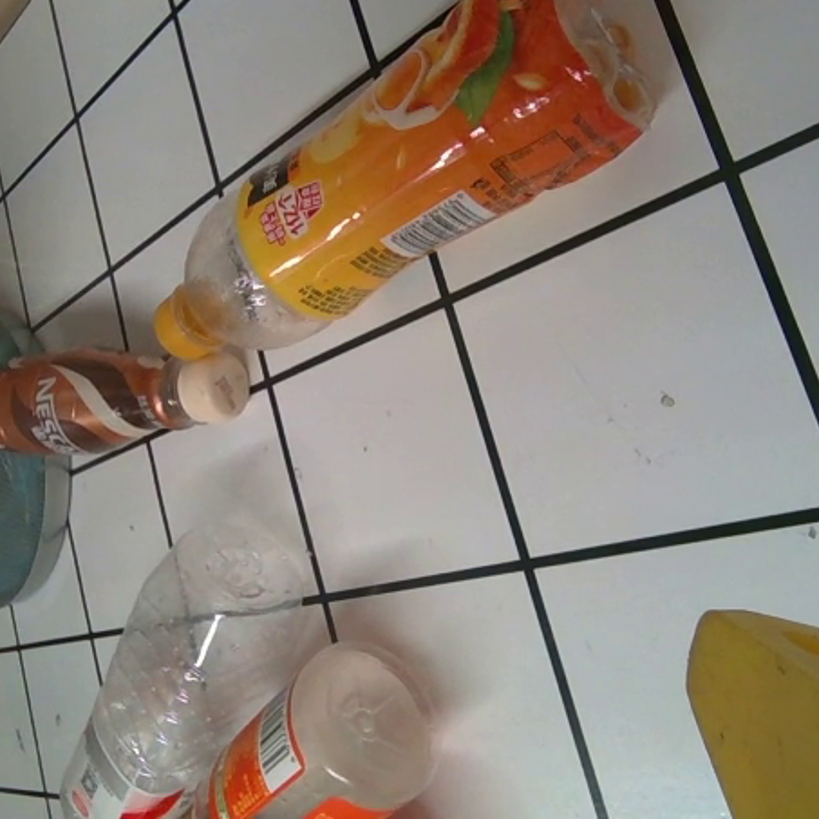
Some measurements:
If a spotlight sweeping sideways lit the brown bottle @ (93, 404) first and then the orange-label bottle @ (438, 169), which way was it moving, left or right?
(A) right
(B) left
(A)

Which way could the brown bottle @ (93, 404) slide in the image and risk hitting the orange-label bottle @ (438, 169), right or left?
(A) left
(B) right
(B)

In a Cartesian frame with y pointing up over the image, would subtracting the y of the orange-label bottle @ (438, 169) from the y of the brown bottle @ (93, 404) give a positive or negative number?
(A) negative
(B) positive
(A)

Assuming the orange-label bottle @ (438, 169) and the brown bottle @ (93, 404) were identical in real size, which would cover fewer pixels, the brown bottle @ (93, 404) or the orange-label bottle @ (438, 169)?
(A) the orange-label bottle
(B) the brown bottle
(B)

